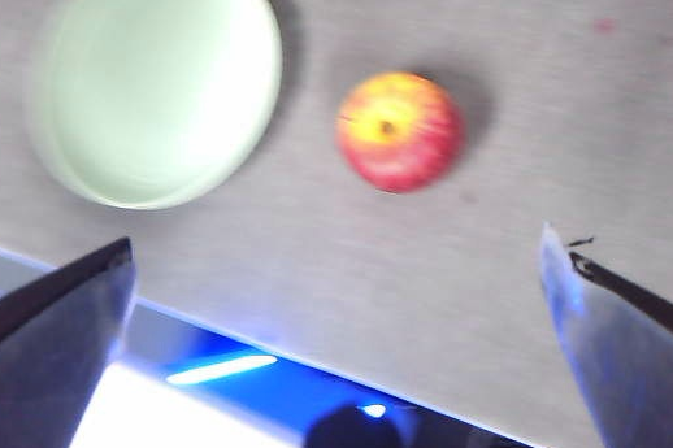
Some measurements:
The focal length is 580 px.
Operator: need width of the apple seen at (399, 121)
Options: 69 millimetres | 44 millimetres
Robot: 69 millimetres
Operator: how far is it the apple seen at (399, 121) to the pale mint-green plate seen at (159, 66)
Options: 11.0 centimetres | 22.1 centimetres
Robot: 22.1 centimetres
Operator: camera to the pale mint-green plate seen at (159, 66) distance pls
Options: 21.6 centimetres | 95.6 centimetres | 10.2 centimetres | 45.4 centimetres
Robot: 45.4 centimetres
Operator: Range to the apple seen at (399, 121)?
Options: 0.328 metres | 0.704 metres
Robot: 0.328 metres
